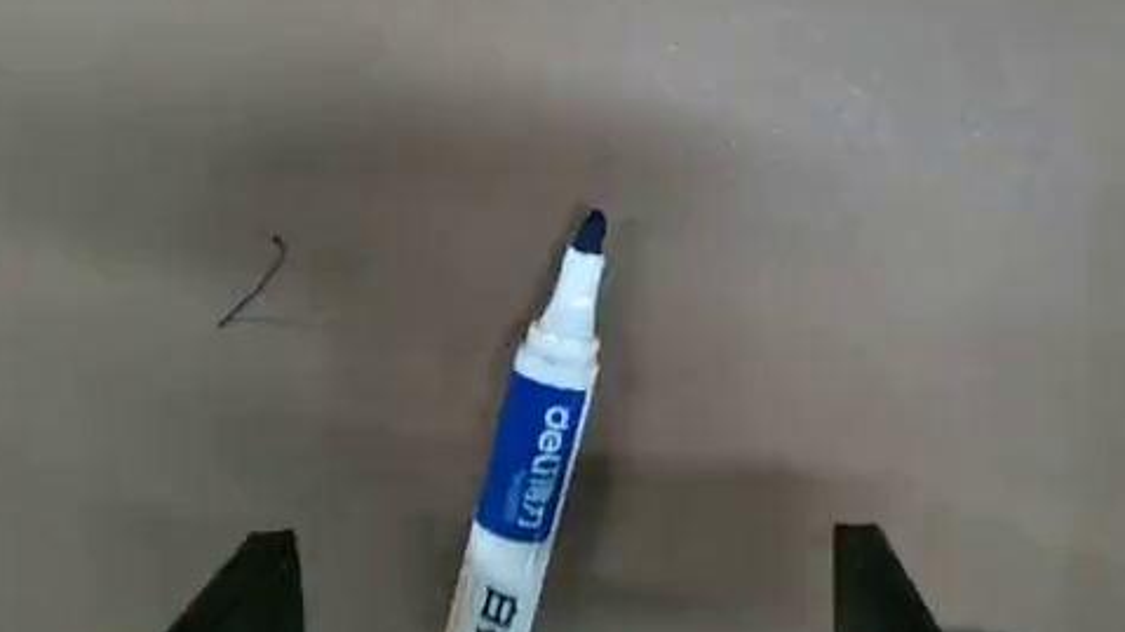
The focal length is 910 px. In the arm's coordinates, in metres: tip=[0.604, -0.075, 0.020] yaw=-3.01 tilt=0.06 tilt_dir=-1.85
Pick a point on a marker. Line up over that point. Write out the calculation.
Marker: at (546, 405)
Going straight down, the gripper lands at: (578, 505)
Error right in the image ≈ -0.005 m
Error up in the image ≈ 0.022 m
Image right, in the arm's axes = (cos(yaw), sin(yaw)) = (cos(-3.01), sin(-3.01)) = (-0.991, -0.131)
Image up, in the arm's axes = (-sin(yaw), cos(yaw)) = (0.131, -0.991)
Move = error right × image right + error up × image up = -0.005 × (-0.991, -0.131) + 0.022 × (0.131, -0.991) = (0.008, -0.021) m
Goal = tip + move = (0.604, -0.075) + (0.008, -0.021) = (0.612, -0.096) m
Distance to move = √(0.008² + (-0.021)²) = 0.022 m
Lined up to begin with (within 0.02 m)? 0.022 ≥ 0.02, so no
